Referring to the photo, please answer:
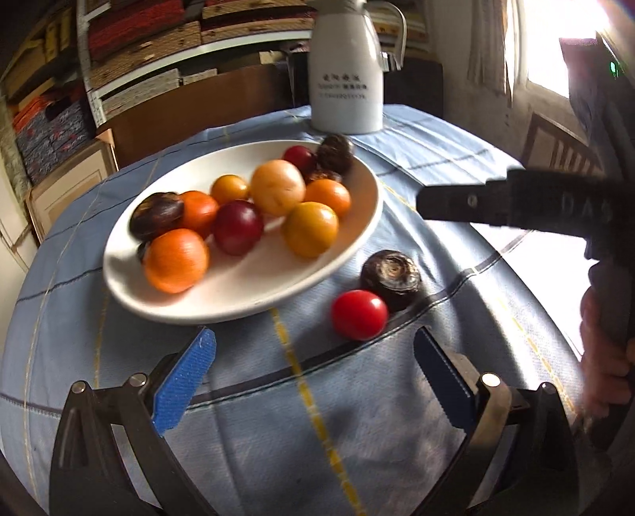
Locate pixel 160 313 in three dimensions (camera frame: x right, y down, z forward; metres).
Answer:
(-0.083, 0.028, 0.112)

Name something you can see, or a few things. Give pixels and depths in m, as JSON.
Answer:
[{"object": "stray red tomato", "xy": [359, 314], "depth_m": 0.125}]

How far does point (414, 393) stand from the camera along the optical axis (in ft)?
0.37

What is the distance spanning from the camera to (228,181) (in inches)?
7.92

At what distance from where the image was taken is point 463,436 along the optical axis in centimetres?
8.7

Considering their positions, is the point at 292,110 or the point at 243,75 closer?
the point at 292,110

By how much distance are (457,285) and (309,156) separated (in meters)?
0.18

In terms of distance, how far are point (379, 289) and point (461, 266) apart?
85 mm

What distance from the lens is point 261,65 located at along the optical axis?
32.67 inches

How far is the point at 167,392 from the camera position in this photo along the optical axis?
0.06 m

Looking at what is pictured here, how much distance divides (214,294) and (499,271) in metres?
0.22

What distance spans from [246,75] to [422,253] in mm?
1131

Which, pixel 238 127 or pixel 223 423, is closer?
pixel 223 423

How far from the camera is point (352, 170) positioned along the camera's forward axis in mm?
225

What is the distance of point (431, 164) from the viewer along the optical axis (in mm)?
297

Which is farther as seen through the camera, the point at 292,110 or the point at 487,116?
the point at 487,116

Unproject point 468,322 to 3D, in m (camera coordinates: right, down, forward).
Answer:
(0.103, 0.041, 0.136)

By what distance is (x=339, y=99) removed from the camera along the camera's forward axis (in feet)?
1.13
